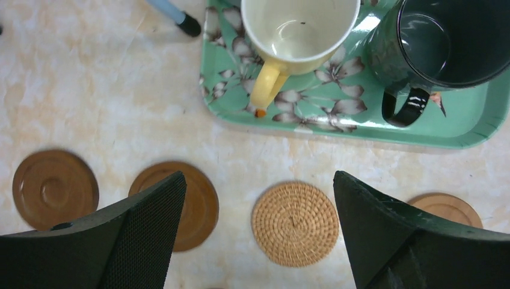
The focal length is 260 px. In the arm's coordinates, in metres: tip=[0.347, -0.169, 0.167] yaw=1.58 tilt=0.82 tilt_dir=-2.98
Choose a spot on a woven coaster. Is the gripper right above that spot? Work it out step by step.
Woven coaster: pixel (294, 217)
Where the gripper would land: (280, 153)
Offset right in the image ≈ 0.016 m
Offset up in the image ≈ -0.071 m
Image right, in the arm's axes = (cos(yaw), sin(yaw)) = (cos(1.58), sin(1.58)) = (-0.009, 1.000)
Image up, in the arm's axes = (-sin(yaw), cos(yaw)) = (-1.000, -0.009)
Move = offset right × image right + offset up × image up = 0.016 × (-0.009, 1.000) + (-0.071) × (-1.000, -0.009) = (0.071, 0.017) m
Target = tip + move = (0.347, -0.169) + (0.071, 0.017) = (0.418, -0.152) m
Length of the move = √(0.071² + 0.017²) = 0.073 m
Lined up (within 0.02 m)? 0.073 ≥ 0.02, so no
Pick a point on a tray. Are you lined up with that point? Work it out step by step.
Tray: pixel (328, 105)
Where the gripper would land: (280, 153)
Offset right in the image ≈ 0.051 m
Offset up in the image ≈ 0.053 m
Image right, in the arm's axes = (cos(yaw), sin(yaw)) = (cos(1.58), sin(1.58)) = (-0.009, 1.000)
Image up, in the arm's axes = (-sin(yaw), cos(yaw)) = (-1.000, -0.009)
Move = offset right × image right + offset up × image up = 0.051 × (-0.009, 1.000) + 0.053 × (-1.000, -0.009) = (-0.053, 0.051) m
Target = tip + move = (0.347, -0.169) + (-0.053, 0.051) = (0.294, -0.118) m
Length of the move = √((-0.053)² + 0.051²) = 0.074 m
Lined up (within 0.02 m)? 0.074 ≥ 0.02, so no
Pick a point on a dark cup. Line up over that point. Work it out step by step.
Dark cup: pixel (438, 42)
Where the gripper would land: (280, 153)
Offset right in the image ≈ 0.156 m
Offset up in the image ≈ 0.114 m
Image right, in the arm's axes = (cos(yaw), sin(yaw)) = (cos(1.58), sin(1.58)) = (-0.009, 1.000)
Image up, in the arm's axes = (-sin(yaw), cos(yaw)) = (-1.000, -0.009)
Move = offset right × image right + offset up × image up = 0.156 × (-0.009, 1.000) + 0.114 × (-1.000, -0.009) = (-0.115, 0.155) m
Target = tip + move = (0.347, -0.169) + (-0.115, 0.155) = (0.232, -0.014) m
Length of the move = √((-0.115)² + 0.155²) = 0.193 m
Lined up before the move (within 0.02 m)? 0.193 ≥ 0.02, so no
